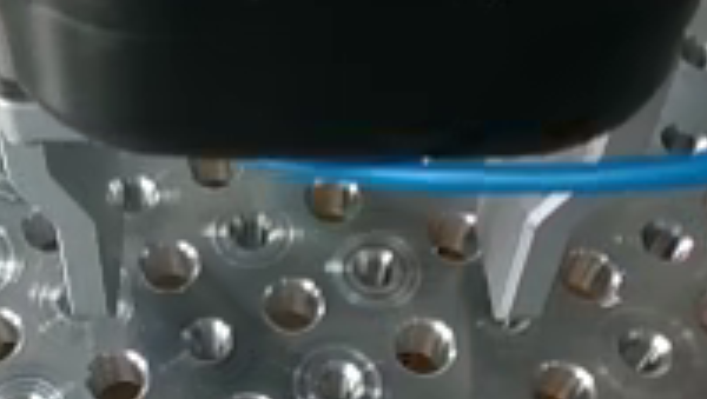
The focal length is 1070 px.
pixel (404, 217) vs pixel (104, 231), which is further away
pixel (404, 217)
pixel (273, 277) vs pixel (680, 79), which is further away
pixel (680, 79)
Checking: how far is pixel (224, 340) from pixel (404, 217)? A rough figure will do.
4 centimetres
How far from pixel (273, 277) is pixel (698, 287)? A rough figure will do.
6 centimetres
